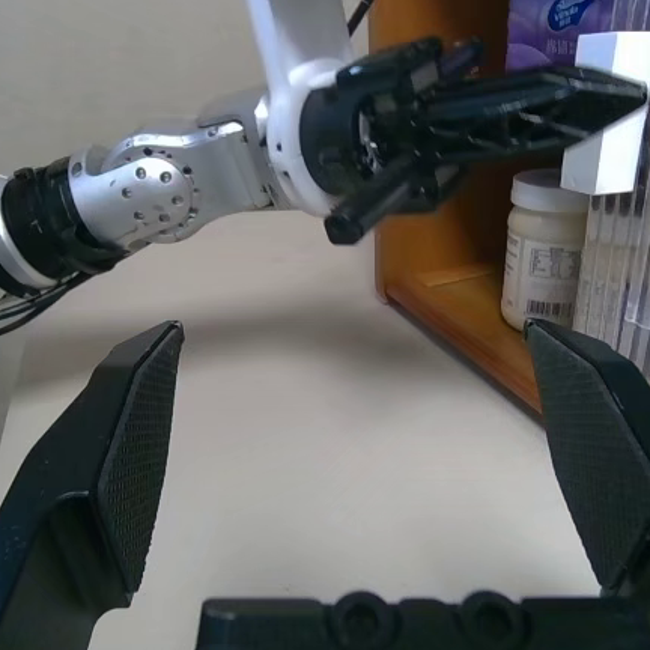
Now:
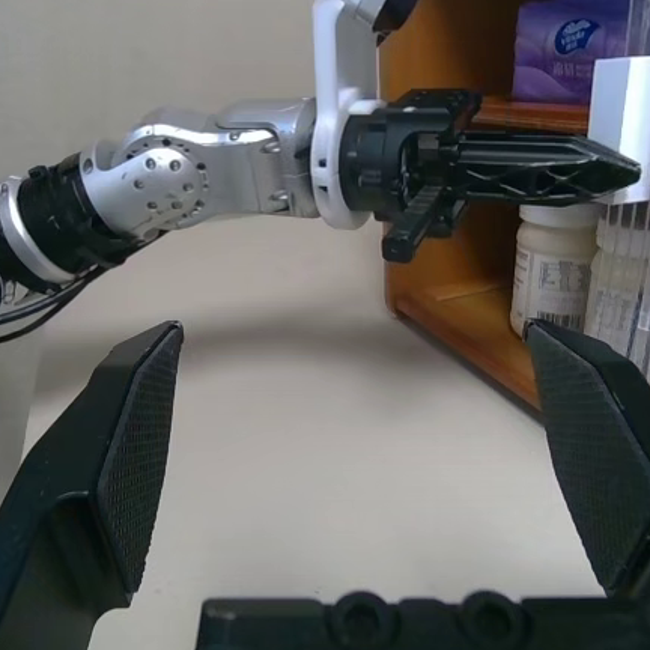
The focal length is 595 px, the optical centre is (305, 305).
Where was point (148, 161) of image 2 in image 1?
moved
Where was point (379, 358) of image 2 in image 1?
[368, 345]
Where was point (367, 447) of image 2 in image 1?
[350, 438]
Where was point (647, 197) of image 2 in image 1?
[634, 187]
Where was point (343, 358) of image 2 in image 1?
[331, 345]
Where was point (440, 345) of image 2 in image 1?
[430, 332]
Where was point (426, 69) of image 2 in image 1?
hidden
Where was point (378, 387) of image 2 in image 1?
[365, 375]
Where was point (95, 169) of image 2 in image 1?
moved
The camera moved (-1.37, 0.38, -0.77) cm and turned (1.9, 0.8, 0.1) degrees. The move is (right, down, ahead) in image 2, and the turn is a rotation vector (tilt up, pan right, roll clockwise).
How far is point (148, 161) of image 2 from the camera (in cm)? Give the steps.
Match in image 1: it moved, so can't triangulate
Estimated depth: about 28.3 cm
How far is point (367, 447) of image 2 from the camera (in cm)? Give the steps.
Match in image 1: (350, 438)
Lens distortion: small
Corrected for the turn = (350, 438) rotated by (-1.9, -0.8, -0.1) degrees = (342, 459)
Disparity in x = 342 - 367 = -25 px
Pixels from centre = 342 - 305 = 37 px
Depth = (focal length * move right - pixels from centre * move ahead) / disparity = (595 * (-1.37) - 37 * (-0.77)) / (-25) = (-815.15 - (-28.49)) / (-25) = -786.66 / (-25) = 31.5 cm
